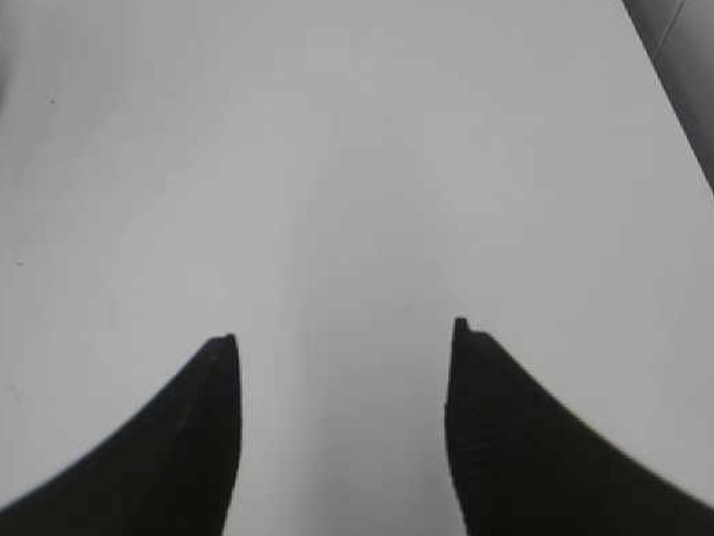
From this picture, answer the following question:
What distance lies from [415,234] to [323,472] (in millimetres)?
152

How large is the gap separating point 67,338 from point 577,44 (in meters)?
0.411

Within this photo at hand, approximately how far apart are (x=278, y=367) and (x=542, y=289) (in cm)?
15.7

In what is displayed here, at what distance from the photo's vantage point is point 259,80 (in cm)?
47.5

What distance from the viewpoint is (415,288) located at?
386 mm

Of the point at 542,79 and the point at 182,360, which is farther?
the point at 542,79

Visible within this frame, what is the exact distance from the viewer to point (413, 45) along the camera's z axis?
50.1cm

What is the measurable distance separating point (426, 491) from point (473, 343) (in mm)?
234

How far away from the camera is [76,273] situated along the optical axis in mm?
385

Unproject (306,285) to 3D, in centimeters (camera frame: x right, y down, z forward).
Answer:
(-2.9, 1.0, 38.5)

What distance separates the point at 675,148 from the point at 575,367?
0.609ft

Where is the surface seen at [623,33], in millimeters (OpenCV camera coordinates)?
(206, -181, 512)

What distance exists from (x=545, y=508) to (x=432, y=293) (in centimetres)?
30.9

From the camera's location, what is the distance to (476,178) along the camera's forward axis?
43.0 cm

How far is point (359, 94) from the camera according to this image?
47.2cm

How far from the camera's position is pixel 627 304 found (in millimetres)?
379

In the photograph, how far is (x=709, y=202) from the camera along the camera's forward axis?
1.378ft

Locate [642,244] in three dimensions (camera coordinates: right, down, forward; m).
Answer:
(0.171, -0.014, 0.401)

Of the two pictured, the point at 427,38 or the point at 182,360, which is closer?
the point at 182,360

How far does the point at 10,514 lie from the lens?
6.9 cm
